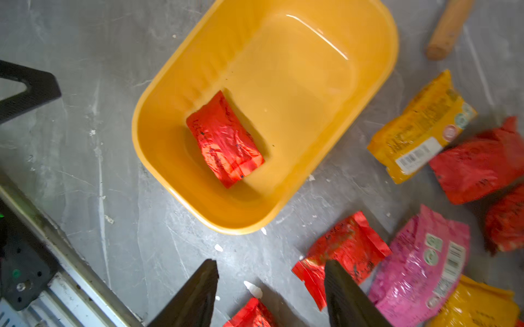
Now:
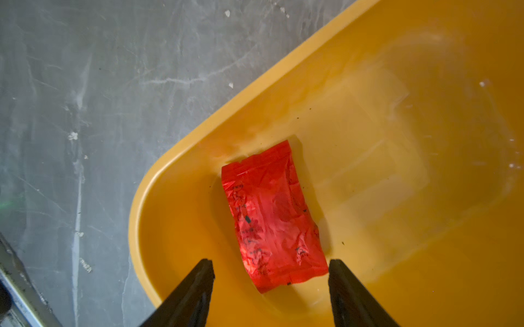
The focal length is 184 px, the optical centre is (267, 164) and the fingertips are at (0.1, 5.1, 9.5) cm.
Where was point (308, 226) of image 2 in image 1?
[239, 128]
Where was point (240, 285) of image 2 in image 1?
[210, 187]
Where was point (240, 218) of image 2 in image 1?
[198, 135]
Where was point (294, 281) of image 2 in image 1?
[244, 173]
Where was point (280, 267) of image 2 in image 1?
[230, 160]
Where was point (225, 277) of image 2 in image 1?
[199, 182]
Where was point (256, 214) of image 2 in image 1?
[207, 129]
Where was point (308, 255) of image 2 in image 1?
[245, 148]
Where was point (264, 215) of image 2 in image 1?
[211, 127]
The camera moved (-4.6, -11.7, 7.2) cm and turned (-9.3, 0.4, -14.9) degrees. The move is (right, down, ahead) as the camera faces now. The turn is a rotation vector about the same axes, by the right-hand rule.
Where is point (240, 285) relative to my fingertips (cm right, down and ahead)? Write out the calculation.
Same point in image 1: (210, 187)
Lens distortion: small
With the camera's turn undone = (210, 187) rotated by (9.3, -0.4, 14.9) degrees = (208, 142)
Parallax in y = 142 - 285 = -143 px
Pixels from centre = 142 - 164 = -22 px
Depth = (focal length * move down - pixels from centre * move ahead) / parallax = (184 * (-11.7) - (-22) * 7.2) / (-143) = (-2152.8 - (-158.4)) / (-143) = -1994.4 / (-143) = 13.9 cm
Right of the camera: about -2.1 cm
Down from the camera: about 8.5 cm
From the fingertips = (right, down, depth) - fingertips = (-2.1, 8.5, 13.9) - (0.1, 5.1, 9.5) = (-2.2, 3.4, 4.4) cm
Is that point where the fingertips would close? no
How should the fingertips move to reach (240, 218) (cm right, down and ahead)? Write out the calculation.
Same point in image 1: (198, 135)
Lens distortion: small
With the camera's turn undone = (198, 135) rotated by (9.3, -0.4, 14.9) degrees = (207, 85)
Parallax in y = 85 - 218 = -133 px
Pixels from centre = 85 - 164 = -79 px
Depth = (focal length * move down - pixels from centre * move ahead) / parallax = (184 * (-11.7) - (-79) * 7.2) / (-133) = (-2152.8 - (-568.8)) / (-133) = -1584 / (-133) = 11.9 cm
Right of the camera: about -1.7 cm
Down from the camera: about 3.3 cm
From the fingertips = (right, down, depth) - fingertips = (-1.7, 3.3, 11.9) - (0.1, 5.1, 9.5) = (-1.8, -1.8, 2.4) cm
Is that point where the fingertips would close? no
